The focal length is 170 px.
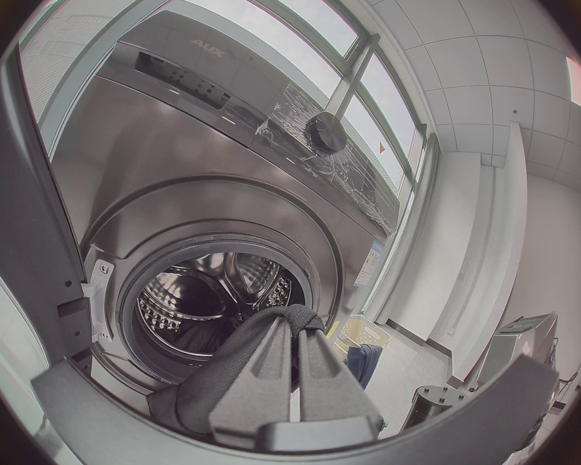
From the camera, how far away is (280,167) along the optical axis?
0.188m

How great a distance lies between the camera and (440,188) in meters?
1.802

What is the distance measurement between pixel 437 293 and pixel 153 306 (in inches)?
100.25

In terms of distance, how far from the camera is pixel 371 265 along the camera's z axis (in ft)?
1.176

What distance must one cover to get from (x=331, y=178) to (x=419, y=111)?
2730 millimetres

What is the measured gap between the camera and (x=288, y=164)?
0.191m

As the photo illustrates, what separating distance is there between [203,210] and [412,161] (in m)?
2.608

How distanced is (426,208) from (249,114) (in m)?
2.549

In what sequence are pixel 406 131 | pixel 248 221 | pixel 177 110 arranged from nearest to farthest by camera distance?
pixel 177 110 → pixel 248 221 → pixel 406 131

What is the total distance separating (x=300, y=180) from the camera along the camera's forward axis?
206mm

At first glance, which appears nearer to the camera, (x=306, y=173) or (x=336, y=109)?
(x=306, y=173)

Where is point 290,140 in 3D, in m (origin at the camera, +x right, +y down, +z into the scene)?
(0.000, -0.109, 0.179)

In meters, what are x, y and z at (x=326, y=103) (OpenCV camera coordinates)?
(0.278, -0.984, 1.036)

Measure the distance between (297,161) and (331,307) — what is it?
29.9cm

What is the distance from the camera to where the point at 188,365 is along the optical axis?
0.812ft

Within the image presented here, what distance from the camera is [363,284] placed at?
0.361 metres

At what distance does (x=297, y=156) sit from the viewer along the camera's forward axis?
0.192 meters

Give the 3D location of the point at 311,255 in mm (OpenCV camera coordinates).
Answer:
(34, 38, 266)

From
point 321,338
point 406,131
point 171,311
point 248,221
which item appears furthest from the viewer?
point 406,131

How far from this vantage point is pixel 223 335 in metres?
0.400

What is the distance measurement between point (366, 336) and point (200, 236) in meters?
1.056

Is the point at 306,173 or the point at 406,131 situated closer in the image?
the point at 306,173

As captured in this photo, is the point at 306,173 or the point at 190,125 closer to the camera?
the point at 190,125
